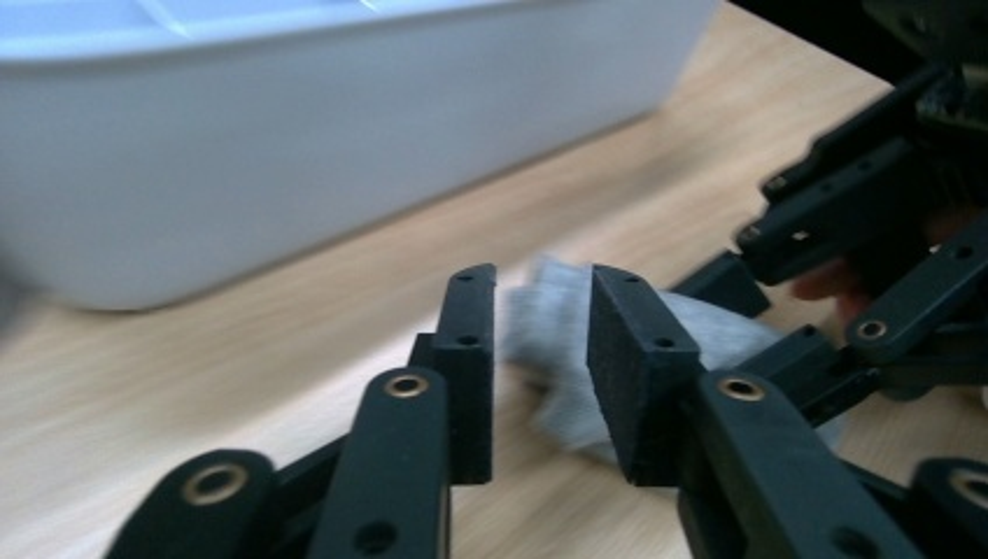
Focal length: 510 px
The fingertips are 45 millimeters off the table.
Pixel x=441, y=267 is 0 millimeters above the table.
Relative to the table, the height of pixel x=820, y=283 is 29 millimeters.
